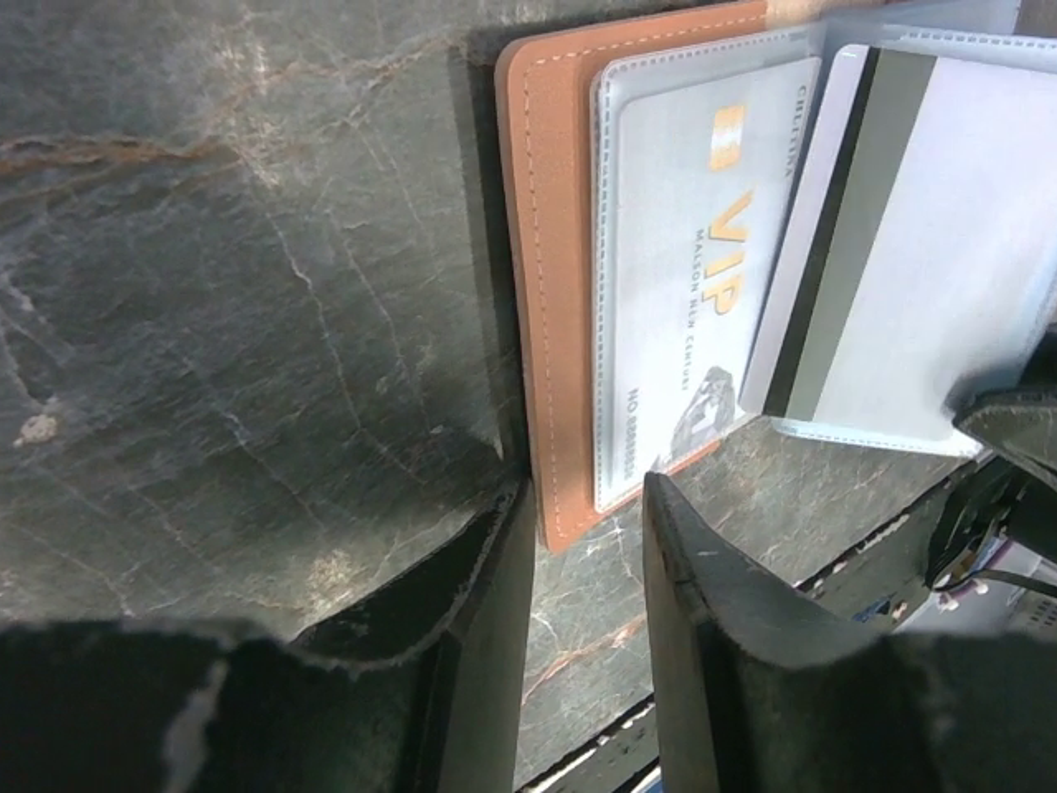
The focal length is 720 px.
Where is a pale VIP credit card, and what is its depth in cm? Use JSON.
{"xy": [707, 144], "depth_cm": 12.9}
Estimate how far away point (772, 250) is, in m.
0.16
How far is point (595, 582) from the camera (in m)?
0.19
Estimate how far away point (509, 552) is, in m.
0.10
